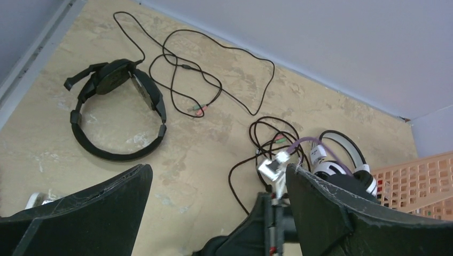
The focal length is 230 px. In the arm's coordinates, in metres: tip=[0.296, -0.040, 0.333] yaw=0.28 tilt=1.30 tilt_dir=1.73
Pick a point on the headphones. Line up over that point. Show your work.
Headphones: pixel (112, 74)
Going straight down, the gripper lands at: (156, 214)
Gap right in the picture ≈ -0.117 m
Gap up in the picture ≈ 0.227 m
Picture right, in the arm's axes = (cos(yaw), sin(yaw)) = (cos(0.28), sin(0.28)) = (0.961, 0.276)
Picture up, in the arm's axes = (-sin(yaw), cos(yaw)) = (-0.276, 0.961)
Move = gap right * picture right + gap up * picture up = -0.117 * (0.961, 0.276) + 0.227 * (-0.276, 0.961) = (-0.175, 0.186) m
Target = tip + move = (0.296, -0.040) + (-0.175, 0.186) = (0.121, 0.146) m
Length of the move = sqrt((-0.175)^2 + 0.186^2) = 0.255 m
Lined up to begin with (within 0.02 m)? 0.255 >= 0.02, so no
